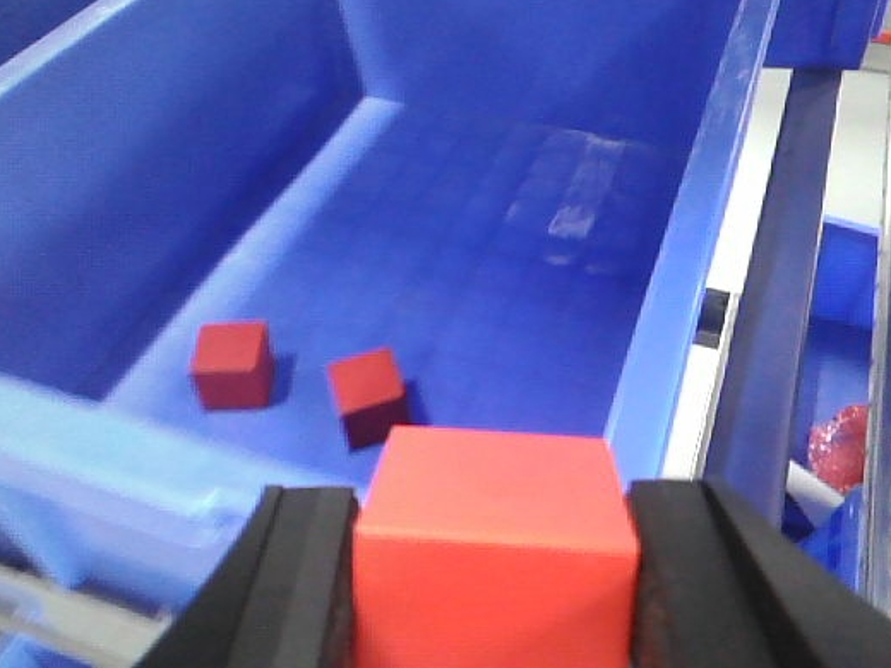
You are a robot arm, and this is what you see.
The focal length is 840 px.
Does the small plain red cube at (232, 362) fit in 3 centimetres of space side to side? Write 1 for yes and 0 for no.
0

